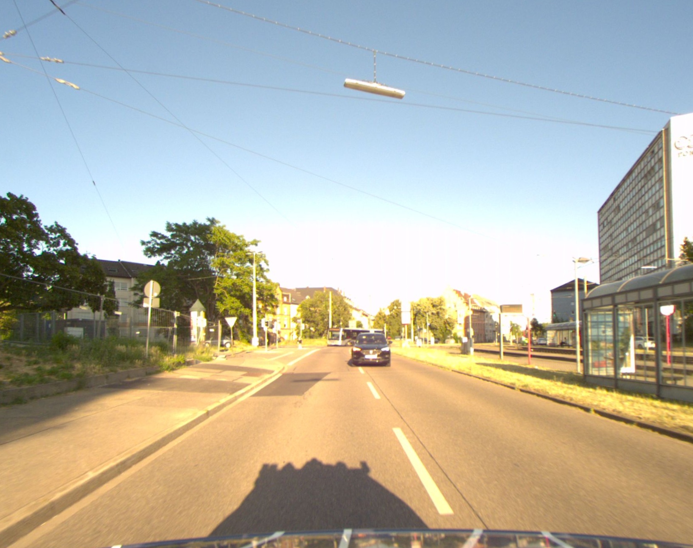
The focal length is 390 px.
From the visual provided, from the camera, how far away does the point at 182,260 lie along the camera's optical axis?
54998mm

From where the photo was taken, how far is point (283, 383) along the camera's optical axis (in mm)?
12935

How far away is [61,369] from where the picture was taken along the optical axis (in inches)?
383

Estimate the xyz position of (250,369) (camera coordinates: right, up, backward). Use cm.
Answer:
(-410, -409, -1599)

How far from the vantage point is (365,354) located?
18343mm

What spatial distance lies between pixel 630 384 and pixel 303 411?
8.06 metres

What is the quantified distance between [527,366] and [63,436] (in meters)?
17.9

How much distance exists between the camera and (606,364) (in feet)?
34.3

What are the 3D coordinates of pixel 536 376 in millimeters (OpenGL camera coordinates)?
(6833, -3697, -13423)

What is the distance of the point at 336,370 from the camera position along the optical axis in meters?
17.4

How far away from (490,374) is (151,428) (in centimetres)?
1224

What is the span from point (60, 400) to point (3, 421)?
1859 mm

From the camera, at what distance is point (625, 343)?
939 cm

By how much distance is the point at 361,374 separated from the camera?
14.9 metres

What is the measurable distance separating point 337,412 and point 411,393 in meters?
2.77

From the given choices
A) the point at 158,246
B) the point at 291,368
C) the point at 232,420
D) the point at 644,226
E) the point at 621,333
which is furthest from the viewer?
the point at 644,226

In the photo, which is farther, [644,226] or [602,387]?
[644,226]

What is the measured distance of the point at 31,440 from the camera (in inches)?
210

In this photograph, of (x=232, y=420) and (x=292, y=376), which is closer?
(x=232, y=420)

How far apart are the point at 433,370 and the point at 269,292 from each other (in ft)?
152

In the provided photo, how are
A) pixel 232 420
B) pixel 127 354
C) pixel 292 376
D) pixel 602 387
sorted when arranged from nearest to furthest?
1. pixel 232 420
2. pixel 602 387
3. pixel 127 354
4. pixel 292 376

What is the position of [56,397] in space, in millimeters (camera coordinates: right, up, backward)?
(-6413, -2731, -8182)
